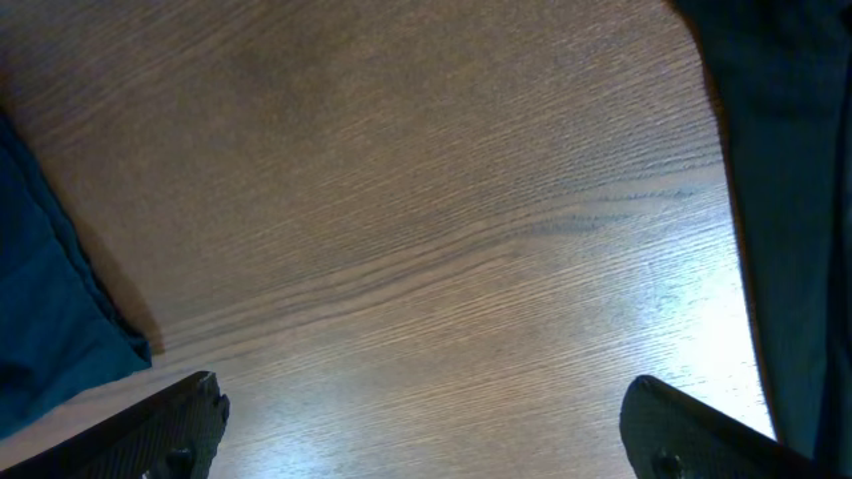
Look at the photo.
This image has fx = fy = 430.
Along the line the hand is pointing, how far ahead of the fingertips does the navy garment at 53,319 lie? 18.9 cm
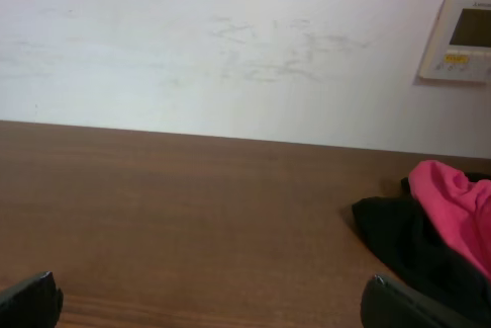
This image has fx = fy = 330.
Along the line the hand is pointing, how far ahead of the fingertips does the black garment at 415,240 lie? 21.6 cm
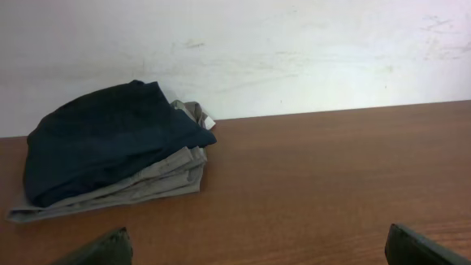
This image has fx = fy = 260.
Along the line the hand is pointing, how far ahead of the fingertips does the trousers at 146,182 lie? 25.2 cm
